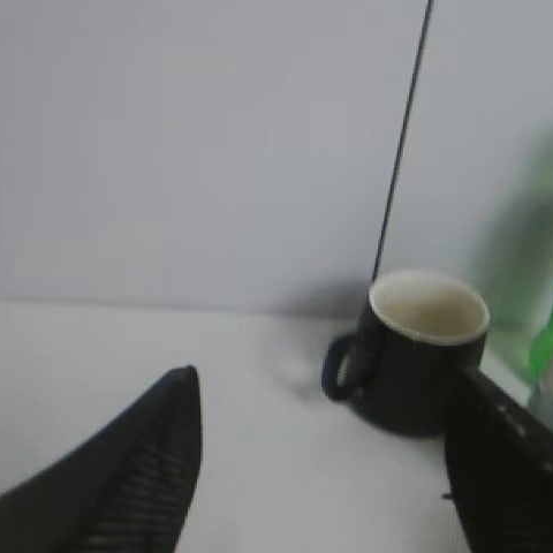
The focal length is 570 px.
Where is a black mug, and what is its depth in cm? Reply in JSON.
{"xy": [414, 351], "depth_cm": 34.3}
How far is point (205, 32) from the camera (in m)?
0.36
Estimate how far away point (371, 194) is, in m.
0.42
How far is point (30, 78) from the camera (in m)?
0.37
